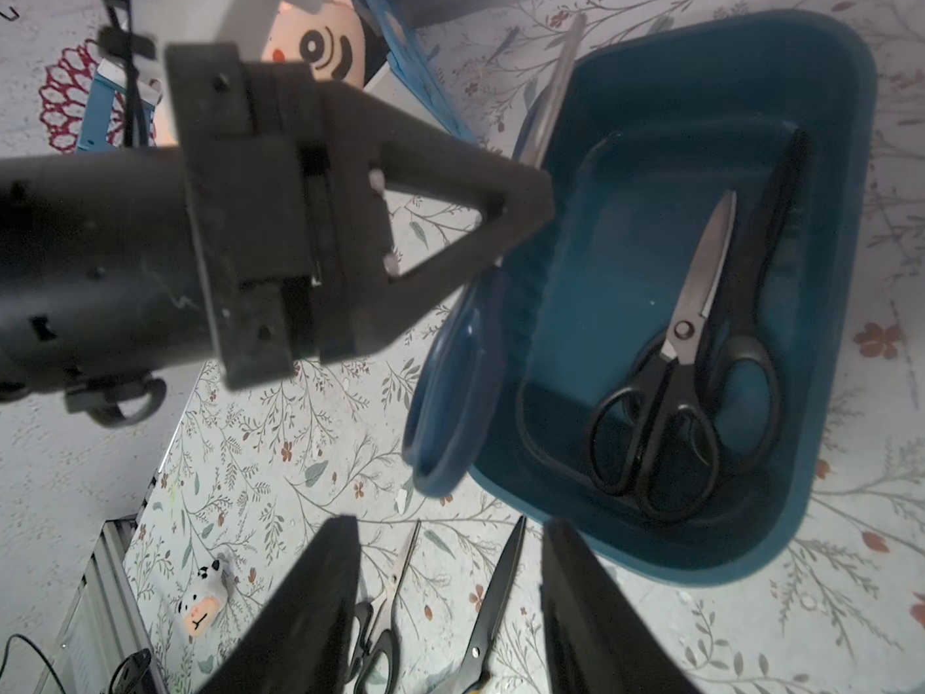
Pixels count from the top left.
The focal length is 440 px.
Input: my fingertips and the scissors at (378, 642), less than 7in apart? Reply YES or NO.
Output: NO
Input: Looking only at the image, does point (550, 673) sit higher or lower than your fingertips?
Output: lower
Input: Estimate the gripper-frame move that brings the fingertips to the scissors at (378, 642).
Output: left 1.8in, down 9.7in and forward 4.2in
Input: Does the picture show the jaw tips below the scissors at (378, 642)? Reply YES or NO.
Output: NO
